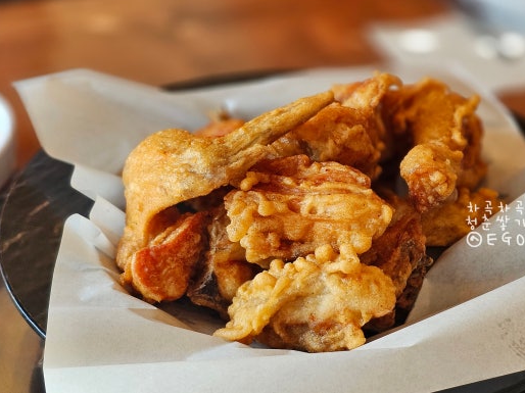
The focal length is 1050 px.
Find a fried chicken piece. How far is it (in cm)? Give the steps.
Position in the image: (196, 167)
Edges: (116, 255), (329, 92)
Size in pixels = √((329 - 116)² + (255 - 92)²) = 268 px
Real size ≈ 11.5 cm
Distance = focal length × real size / size in pixels = 1050 × 11.5 / 268 = 45.1 cm
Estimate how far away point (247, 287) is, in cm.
43.6
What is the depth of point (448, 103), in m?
0.518
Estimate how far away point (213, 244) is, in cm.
45.0
